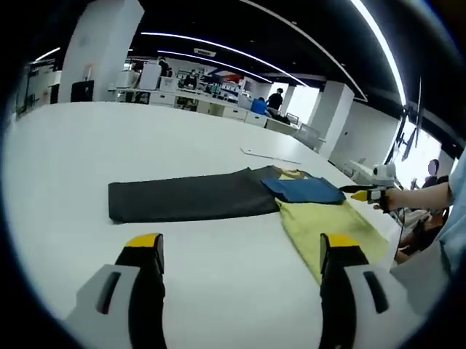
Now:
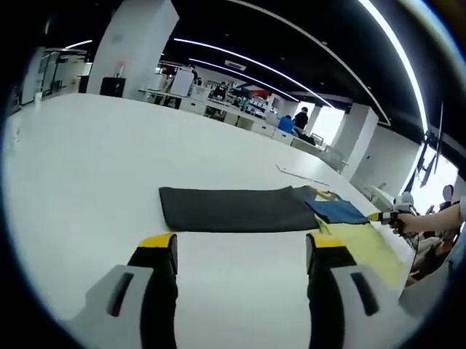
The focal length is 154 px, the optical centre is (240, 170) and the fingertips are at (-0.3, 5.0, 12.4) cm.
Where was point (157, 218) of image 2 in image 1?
[104, 213]
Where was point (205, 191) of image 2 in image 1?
[156, 182]
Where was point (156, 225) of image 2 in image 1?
[103, 220]
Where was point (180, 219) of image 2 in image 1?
[125, 212]
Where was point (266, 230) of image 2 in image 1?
[222, 216]
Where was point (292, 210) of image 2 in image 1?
[250, 192]
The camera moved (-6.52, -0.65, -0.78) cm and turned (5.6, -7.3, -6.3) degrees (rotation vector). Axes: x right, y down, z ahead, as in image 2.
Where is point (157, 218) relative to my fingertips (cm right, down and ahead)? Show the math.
Match in image 1: (104, 213)
Lens distortion: too large to triangulate
Depth by eye ≈ 17.5 cm
Right of the camera ≈ -10.9 cm
Down from the camera ≈ 6.3 cm
Offset = (right, down, depth) − fingertips = (-10.9, 6.3, 17.5) − (-0.3, 5.0, 12.4) = (-10.6, 1.3, 5.1) cm
Between the fingers? no
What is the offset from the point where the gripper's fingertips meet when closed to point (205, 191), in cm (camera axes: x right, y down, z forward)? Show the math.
Match in image 1: (156, 182)
Lens distortion: too large to triangulate
Depth by eye ≈ 26.9 cm
Right of the camera = (x − centre x) × depth ÷ focal length = (205 − 240) × 26.9 ÷ 154 = -6.1 cm
Down from the camera = (y − centre y) × depth ÷ focal length = (191 − 170) × 26.9 ÷ 154 = 3.7 cm
Offset = (right, down, depth) − fingertips = (-6.1, 3.7, 26.9) − (-0.3, 5.0, 12.4) = (-5.8, -1.3, 14.5) cm
Between the fingers? no
